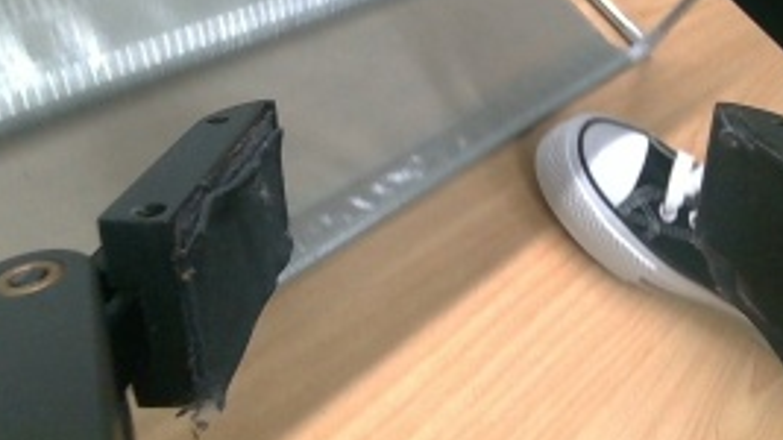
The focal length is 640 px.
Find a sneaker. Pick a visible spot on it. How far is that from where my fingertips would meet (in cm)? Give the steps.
Where the fingertips would meet: pixel (482, 125), depth ~ 10.8 cm
Sneaker: pixel (620, 183), depth ~ 34.4 cm
Forward = object depth - fingertip depth = 34.4 - 10.8 = 23.6 cm
Right of the fingertips ~ 8.5 cm
Down from the fingertips ~ 2.1 cm
Distance = sqrt(forward**2 + right**2 + down**2) = sqrt(23.6**2 + 8.5**2 + 2.1**2) = 25.2 cm
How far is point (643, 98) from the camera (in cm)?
45.7
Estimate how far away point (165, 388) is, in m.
0.076
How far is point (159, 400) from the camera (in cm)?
7.7
